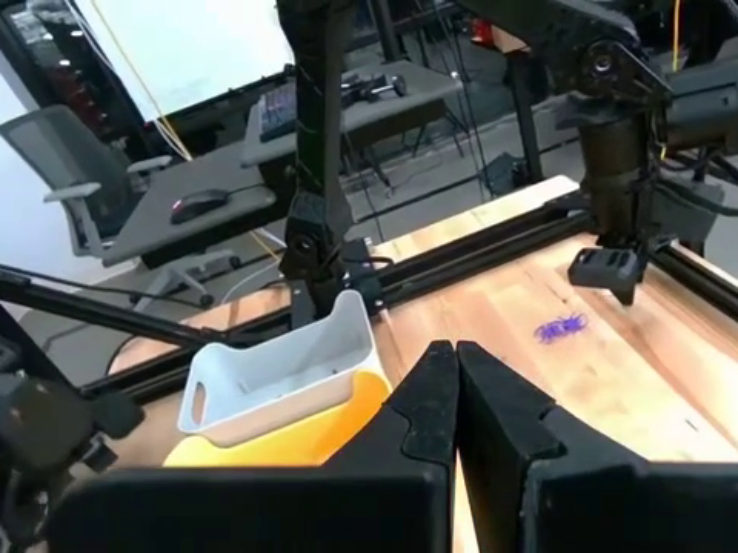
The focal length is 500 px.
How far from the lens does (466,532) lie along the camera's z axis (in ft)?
1.211

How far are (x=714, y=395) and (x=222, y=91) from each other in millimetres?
3061

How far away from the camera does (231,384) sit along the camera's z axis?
570 millimetres

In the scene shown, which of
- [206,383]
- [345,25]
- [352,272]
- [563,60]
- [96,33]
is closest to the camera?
[563,60]

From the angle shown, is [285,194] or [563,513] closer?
[563,513]

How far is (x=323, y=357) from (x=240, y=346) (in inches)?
4.68

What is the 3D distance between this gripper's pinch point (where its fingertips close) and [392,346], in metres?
0.487

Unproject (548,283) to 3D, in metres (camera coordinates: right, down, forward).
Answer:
(0.217, 0.008, 0.585)

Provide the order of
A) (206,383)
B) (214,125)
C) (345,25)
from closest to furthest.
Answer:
(345,25) < (206,383) < (214,125)

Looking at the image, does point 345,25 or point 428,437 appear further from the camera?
point 345,25

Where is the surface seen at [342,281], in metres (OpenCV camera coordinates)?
(-0.033, 0.007, 0.639)

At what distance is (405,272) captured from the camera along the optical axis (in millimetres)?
692

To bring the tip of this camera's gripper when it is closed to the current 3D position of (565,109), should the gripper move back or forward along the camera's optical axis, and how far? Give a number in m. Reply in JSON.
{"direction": "forward", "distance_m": 0.305}

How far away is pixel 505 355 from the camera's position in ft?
1.674

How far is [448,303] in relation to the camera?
62.3cm

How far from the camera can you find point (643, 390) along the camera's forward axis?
41.4 cm

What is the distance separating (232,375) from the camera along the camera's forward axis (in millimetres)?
573

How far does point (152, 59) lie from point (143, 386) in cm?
266.6

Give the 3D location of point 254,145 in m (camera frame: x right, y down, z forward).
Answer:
(-0.239, -0.278, 1.073)

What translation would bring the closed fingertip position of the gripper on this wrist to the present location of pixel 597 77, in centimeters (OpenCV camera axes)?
(16.2, -17.7, 27.1)

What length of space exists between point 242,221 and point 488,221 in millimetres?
513

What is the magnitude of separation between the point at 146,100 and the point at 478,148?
2.050 meters

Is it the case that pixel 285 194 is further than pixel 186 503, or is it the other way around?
pixel 285 194

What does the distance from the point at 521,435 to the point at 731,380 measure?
1.442 ft

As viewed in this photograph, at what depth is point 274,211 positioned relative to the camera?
102.5 centimetres

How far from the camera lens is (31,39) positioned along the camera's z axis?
3.100 metres

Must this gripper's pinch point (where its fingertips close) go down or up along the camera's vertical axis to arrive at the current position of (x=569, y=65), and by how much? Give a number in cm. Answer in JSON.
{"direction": "up", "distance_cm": 18.9}
